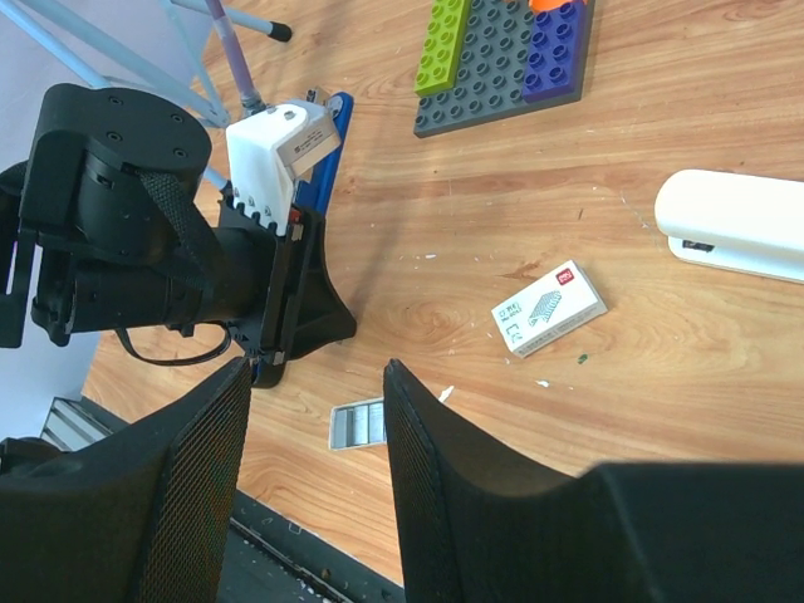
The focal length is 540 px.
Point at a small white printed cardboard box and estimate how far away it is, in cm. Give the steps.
Pixel: (558, 304)
Endpoints: (501, 335), (591, 284)
Apparent size = √((591 − 501)² + (335 − 284)²) = 103 px
Physical size ≈ 5.5 cm
Depth = focal length × physical size / apparent size = 540 × 5.5 / 103 = 28.8 cm
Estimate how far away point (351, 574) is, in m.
0.351
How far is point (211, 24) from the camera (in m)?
0.794
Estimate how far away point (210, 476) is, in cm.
9.9
